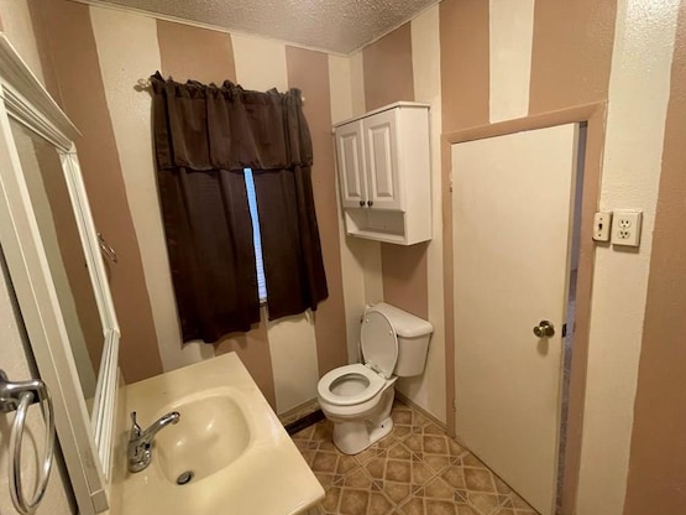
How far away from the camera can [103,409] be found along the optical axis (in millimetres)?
868

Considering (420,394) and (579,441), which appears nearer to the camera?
(579,441)

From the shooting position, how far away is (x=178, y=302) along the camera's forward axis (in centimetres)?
181

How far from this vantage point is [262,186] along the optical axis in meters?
1.92

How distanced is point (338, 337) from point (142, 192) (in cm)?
149

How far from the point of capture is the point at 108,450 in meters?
0.80

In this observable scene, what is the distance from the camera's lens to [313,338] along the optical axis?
7.56 feet

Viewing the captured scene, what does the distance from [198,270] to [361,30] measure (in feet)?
5.18

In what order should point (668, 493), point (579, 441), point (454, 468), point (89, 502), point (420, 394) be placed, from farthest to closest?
1. point (420, 394)
2. point (454, 468)
3. point (579, 441)
4. point (668, 493)
5. point (89, 502)

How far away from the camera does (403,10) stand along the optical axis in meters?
1.63

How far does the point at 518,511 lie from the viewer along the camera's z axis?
1560 mm

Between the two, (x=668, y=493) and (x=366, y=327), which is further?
(x=366, y=327)

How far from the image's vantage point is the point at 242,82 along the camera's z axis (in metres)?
1.84

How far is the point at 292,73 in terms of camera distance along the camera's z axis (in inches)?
77.5

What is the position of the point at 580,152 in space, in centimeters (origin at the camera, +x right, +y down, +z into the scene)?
(90, -40, 123)

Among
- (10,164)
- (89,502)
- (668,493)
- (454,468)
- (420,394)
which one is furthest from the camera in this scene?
(420,394)

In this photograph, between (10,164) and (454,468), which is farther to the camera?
(454,468)

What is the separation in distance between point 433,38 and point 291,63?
83 cm

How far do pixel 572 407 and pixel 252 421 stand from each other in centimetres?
127

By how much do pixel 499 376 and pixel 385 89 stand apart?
1666 millimetres

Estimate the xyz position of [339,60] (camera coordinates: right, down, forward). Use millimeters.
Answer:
(-20, -1260, 2110)

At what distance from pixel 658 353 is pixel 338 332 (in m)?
1.70

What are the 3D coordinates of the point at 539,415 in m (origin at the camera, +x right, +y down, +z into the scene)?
(0.87, 0.69, 1.47)
